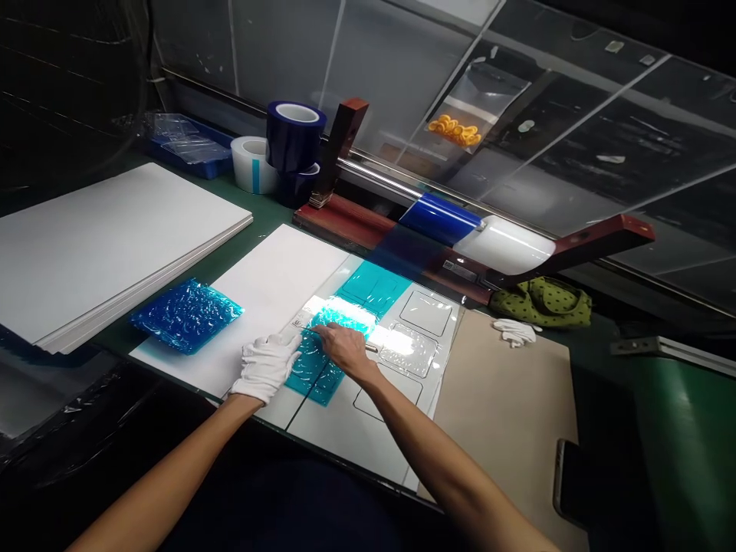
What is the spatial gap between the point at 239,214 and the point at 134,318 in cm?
36.3

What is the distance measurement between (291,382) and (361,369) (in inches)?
6.24

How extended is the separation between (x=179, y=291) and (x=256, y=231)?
0.272 meters

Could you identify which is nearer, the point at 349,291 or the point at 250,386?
the point at 250,386

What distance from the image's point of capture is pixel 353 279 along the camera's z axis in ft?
1.905

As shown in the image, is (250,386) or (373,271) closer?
(250,386)

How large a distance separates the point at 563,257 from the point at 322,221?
51.2cm

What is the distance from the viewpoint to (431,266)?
2.065 ft

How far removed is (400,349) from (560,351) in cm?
76.6

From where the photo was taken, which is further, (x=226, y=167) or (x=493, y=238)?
(x=226, y=167)

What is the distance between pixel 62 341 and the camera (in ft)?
0.980

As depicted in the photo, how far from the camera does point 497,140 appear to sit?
0.479 metres

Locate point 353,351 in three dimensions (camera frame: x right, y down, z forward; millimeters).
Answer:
(-24, 163, 390)

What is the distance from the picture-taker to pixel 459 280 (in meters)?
0.674

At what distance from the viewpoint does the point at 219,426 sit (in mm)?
270

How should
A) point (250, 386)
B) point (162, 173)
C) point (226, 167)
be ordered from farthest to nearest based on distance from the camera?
point (226, 167), point (162, 173), point (250, 386)

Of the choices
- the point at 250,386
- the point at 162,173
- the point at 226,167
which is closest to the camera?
the point at 250,386

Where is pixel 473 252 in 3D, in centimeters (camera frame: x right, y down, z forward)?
(21.4, -6.5, 54.7)

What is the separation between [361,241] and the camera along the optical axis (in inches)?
23.72

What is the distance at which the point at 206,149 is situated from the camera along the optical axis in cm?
54.9

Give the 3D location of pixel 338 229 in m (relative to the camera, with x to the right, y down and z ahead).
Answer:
(-0.078, -0.158, 0.605)

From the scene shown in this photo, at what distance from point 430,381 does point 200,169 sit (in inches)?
34.84

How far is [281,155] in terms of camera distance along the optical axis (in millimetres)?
520
